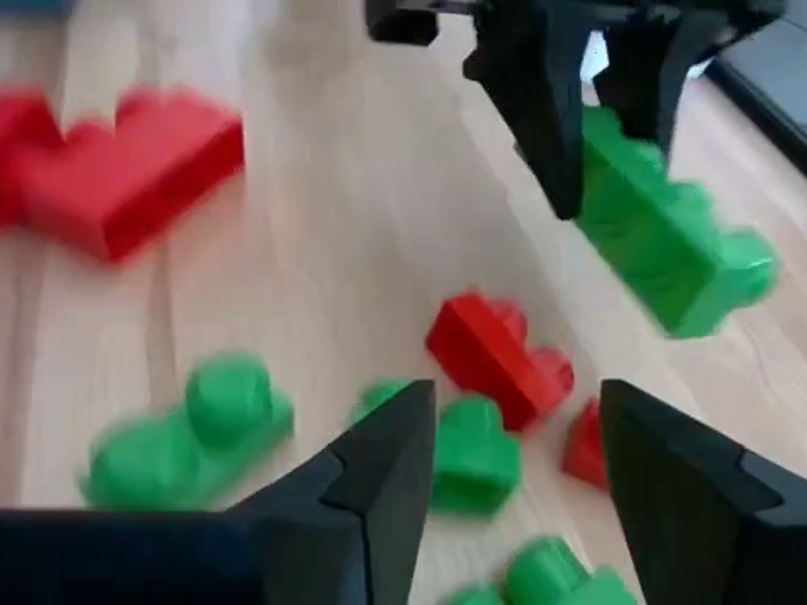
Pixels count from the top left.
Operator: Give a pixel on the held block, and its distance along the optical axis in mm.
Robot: (664,237), 178 millimetres
